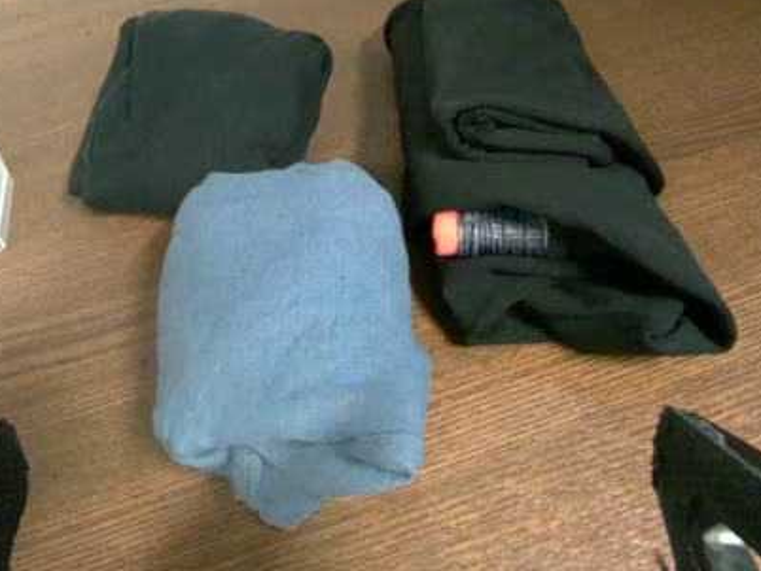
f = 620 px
Q: Which direction on screen, down or up, brings the black cloth at pixel (519,137) to the light blue cloth at pixel (292,388)?
A: down
Q: Which horizontal direction must the black cloth at pixel (519,137) itself travel to be centred in the picture?
A: left
Q: Which direction, right or left, would a robot push the light blue cloth at pixel (292,388) to get it to the black cloth at pixel (519,137)?
A: right
